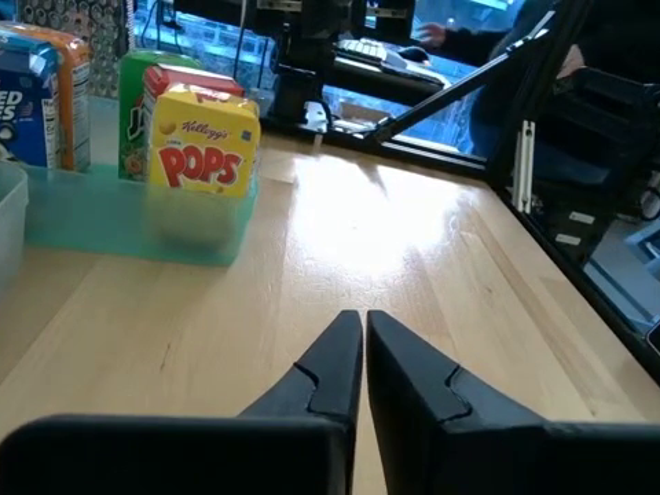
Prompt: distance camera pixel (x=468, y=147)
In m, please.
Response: I'd estimate 0.843 metres.

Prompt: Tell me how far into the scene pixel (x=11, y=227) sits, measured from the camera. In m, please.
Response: Approximately 0.273 metres.

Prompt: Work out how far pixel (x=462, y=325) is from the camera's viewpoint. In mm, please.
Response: Its depth is about 381 millimetres.

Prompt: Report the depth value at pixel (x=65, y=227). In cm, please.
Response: Roughly 32.4 centimetres.

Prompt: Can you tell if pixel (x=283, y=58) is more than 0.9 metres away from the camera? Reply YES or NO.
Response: NO

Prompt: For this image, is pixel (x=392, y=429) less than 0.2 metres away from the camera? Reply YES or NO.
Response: YES

